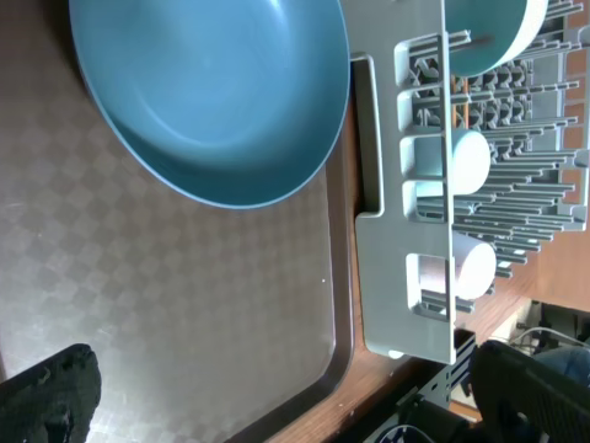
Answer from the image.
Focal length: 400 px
more remote of the point at <12, 396> and the point at <305, 166>	The point at <305, 166>
the brown serving tray near <132, 295> camera distance	26.0 cm
the point at <382, 271> observed depth	41.2 cm
